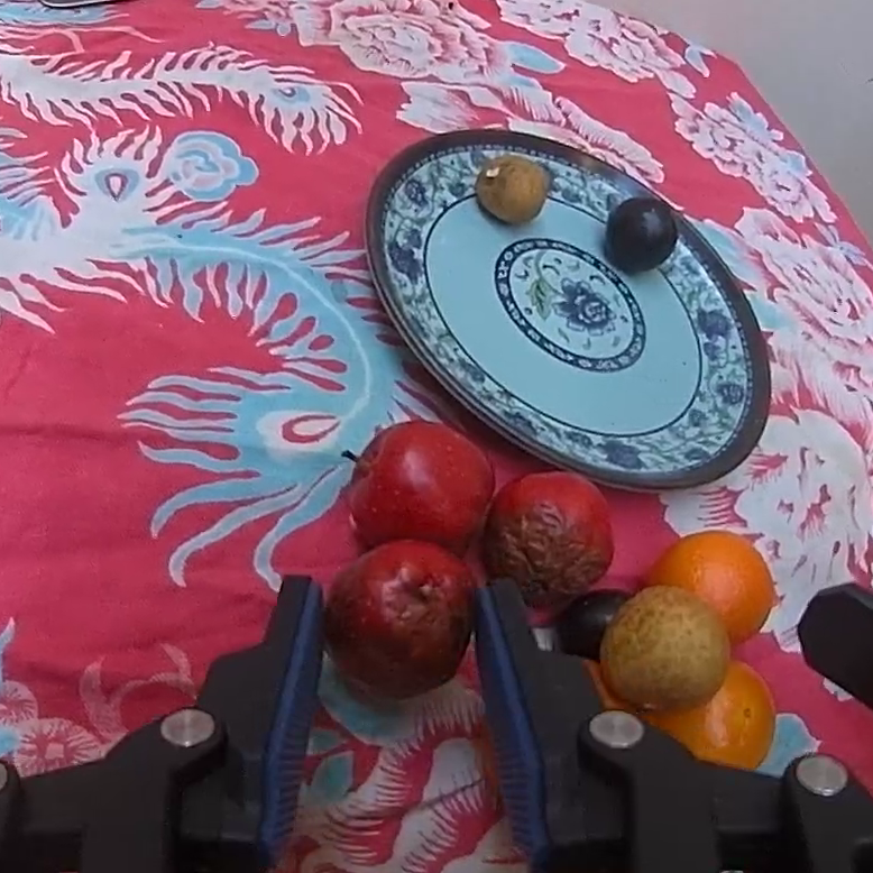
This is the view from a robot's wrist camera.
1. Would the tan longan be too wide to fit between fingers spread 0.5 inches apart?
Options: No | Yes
Yes
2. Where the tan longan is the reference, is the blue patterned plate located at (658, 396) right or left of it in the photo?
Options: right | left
right
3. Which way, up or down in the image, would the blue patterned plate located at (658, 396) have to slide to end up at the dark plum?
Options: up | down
up
